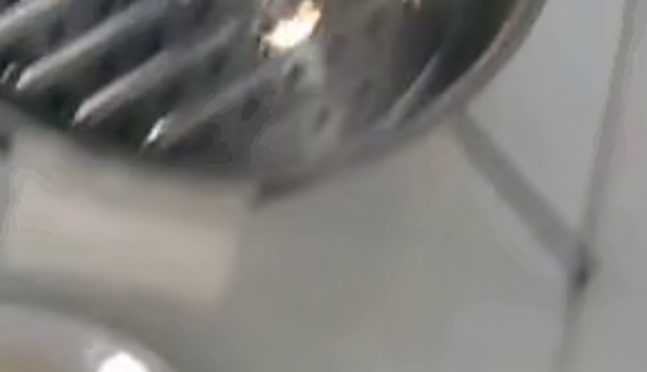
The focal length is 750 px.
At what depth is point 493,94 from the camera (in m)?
0.555

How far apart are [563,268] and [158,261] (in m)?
0.295

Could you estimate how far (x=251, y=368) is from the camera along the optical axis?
0.473 meters

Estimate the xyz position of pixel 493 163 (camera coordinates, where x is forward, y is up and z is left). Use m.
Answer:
(0.547, 0.015, -0.121)

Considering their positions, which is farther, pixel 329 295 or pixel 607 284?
pixel 607 284

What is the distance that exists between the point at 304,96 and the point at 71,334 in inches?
8.14

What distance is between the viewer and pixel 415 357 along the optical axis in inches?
20.15

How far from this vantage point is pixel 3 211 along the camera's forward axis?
43.5 centimetres

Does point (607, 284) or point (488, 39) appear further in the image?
point (607, 284)

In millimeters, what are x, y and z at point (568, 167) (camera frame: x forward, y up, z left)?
(568, 13, -181)

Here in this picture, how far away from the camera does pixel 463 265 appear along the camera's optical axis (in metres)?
0.531

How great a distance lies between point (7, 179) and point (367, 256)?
23.5 cm

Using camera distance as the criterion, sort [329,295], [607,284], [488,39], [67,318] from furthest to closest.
1. [607,284]
2. [329,295]
3. [67,318]
4. [488,39]

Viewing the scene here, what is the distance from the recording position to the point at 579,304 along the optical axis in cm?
55.9

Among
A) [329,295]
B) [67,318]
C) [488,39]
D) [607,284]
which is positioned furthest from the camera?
[607,284]

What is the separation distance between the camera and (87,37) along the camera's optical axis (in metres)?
0.321

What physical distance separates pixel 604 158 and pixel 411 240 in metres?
0.173

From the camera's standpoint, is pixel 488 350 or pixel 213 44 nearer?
pixel 213 44

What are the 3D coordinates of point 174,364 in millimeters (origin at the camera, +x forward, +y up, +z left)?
(458, -111, 93)

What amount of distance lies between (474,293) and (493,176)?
8.4 centimetres

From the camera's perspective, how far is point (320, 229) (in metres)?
0.499

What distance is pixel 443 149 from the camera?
0.536 m

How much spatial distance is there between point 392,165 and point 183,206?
0.147m
